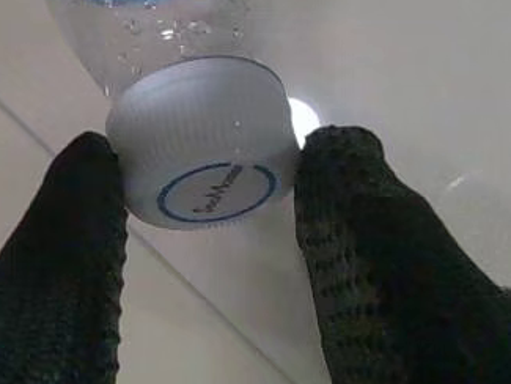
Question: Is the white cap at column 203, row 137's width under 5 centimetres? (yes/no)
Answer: yes

